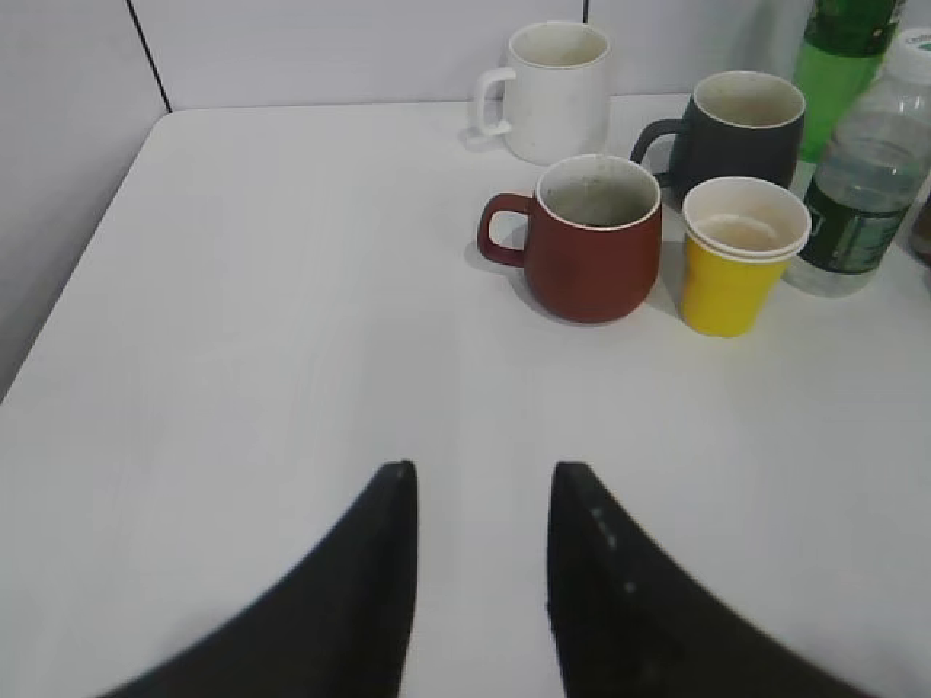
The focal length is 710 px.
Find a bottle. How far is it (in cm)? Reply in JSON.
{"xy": [870, 173], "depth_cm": 41.7}
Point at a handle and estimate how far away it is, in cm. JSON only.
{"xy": [505, 202], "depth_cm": 46.8}
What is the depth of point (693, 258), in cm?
42.9
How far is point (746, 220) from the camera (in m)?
0.449
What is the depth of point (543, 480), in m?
0.393
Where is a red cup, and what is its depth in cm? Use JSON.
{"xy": [589, 255], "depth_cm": 42.8}
